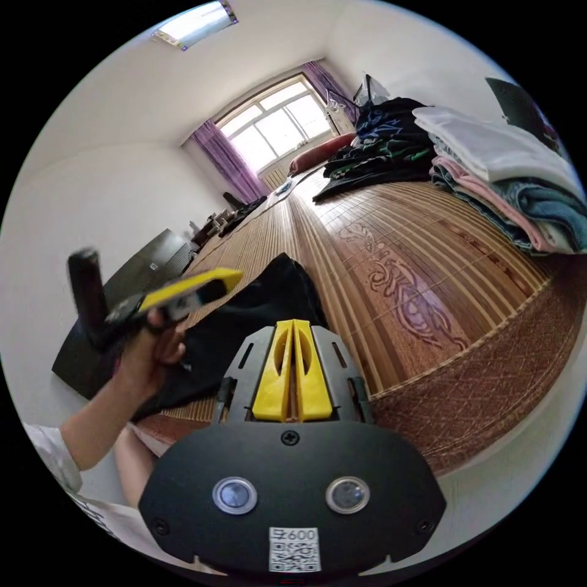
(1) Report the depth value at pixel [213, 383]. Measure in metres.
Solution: 0.321 m
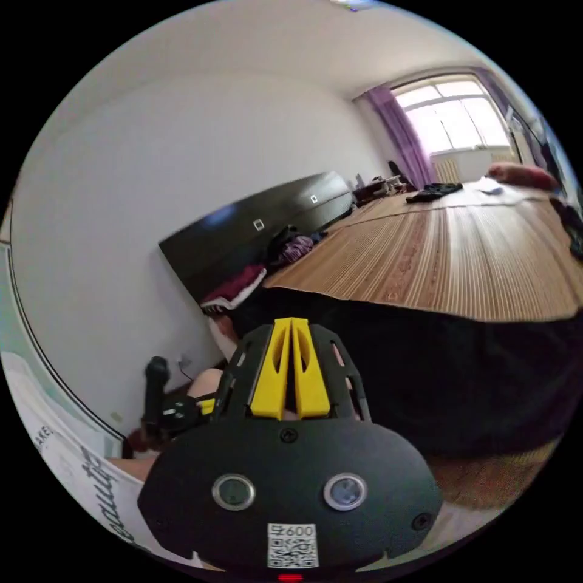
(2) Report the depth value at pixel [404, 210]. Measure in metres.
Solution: 1.099 m
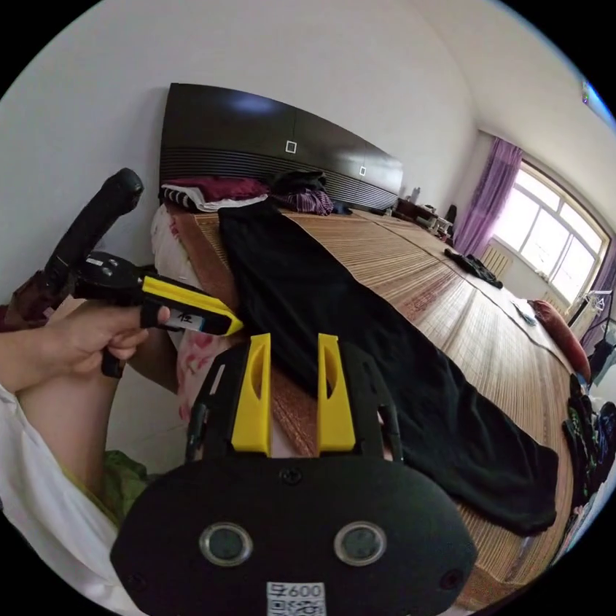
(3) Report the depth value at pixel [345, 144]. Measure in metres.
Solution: 1.528 m
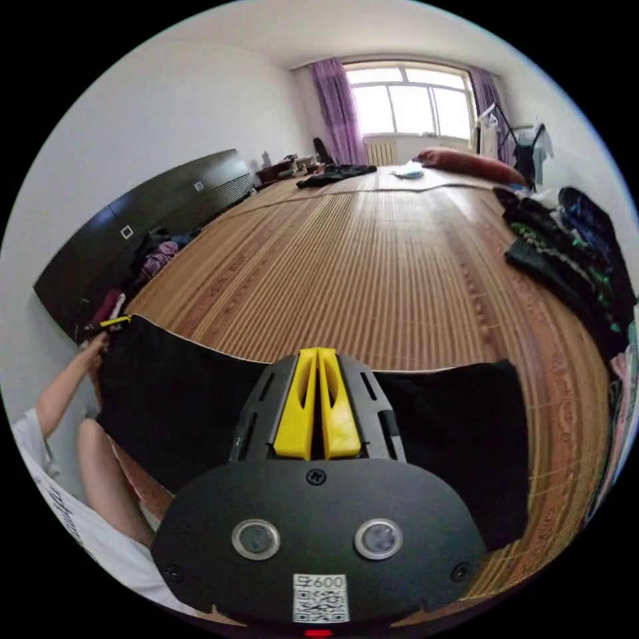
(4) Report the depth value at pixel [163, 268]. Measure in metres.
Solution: 0.930 m
